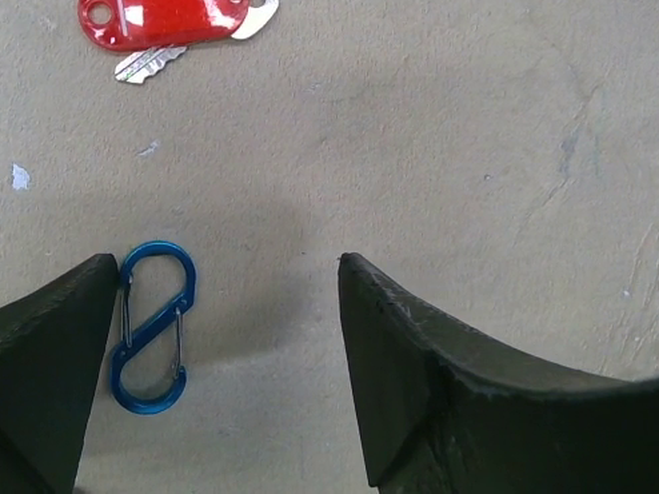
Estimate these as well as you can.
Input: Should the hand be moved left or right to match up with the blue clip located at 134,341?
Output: Left
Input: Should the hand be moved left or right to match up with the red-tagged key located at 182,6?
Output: Left
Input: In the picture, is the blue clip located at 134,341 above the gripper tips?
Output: No
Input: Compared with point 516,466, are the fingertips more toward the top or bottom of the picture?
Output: Top
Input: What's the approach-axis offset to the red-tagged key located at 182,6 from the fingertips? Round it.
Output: Approximately 2 inches
